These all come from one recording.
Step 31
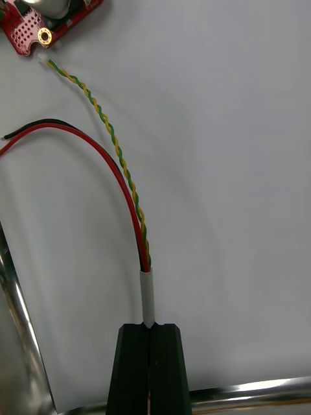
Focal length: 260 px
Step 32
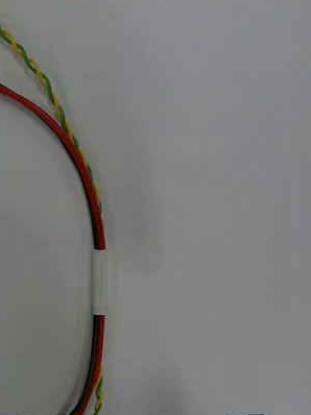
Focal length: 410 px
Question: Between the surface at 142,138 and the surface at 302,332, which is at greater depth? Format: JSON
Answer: {"value": "surface at 302,332"}

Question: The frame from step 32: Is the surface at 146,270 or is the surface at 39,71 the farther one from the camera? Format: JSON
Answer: {"value": "surface at 146,270"}

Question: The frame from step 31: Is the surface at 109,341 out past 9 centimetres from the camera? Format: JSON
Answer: {"value": true}

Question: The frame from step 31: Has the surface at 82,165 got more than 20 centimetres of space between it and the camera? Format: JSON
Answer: {"value": false}

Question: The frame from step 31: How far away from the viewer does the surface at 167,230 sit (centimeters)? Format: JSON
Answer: {"value_cm": 13.1}

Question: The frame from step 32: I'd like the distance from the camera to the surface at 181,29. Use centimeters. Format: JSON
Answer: {"value_cm": 12.5}

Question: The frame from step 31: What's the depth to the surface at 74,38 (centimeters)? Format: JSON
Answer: {"value_cm": 11.0}

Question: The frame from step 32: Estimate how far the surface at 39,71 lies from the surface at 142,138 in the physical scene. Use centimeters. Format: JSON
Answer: {"value_cm": 3.6}

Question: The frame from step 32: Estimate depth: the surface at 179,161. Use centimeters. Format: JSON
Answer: {"value_cm": 13.4}

